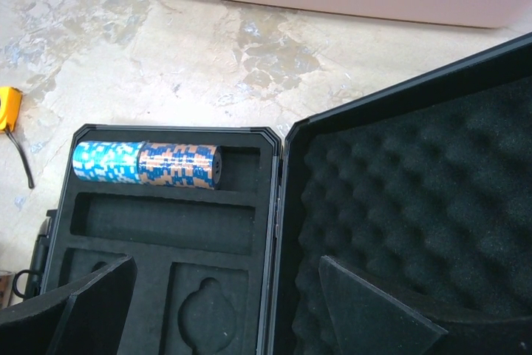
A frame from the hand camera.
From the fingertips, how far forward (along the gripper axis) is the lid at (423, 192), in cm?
Only counting the approach direction, the lid at (423, 192) is forward of the fingertip plane by 4.6 centimeters.
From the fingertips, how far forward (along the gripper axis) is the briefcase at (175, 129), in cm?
Only counting the approach direction, the briefcase at (175, 129) is forward of the fingertip plane by 16.9 centimeters.
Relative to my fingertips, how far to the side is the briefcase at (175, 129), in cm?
Measured sideways from the fingers, the position of the briefcase at (175, 129) is 4.8 centimeters to the left.
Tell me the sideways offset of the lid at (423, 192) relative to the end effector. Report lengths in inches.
The TCP must translate sideways to align with the lid at (423, 192), by 4.4 inches to the right.
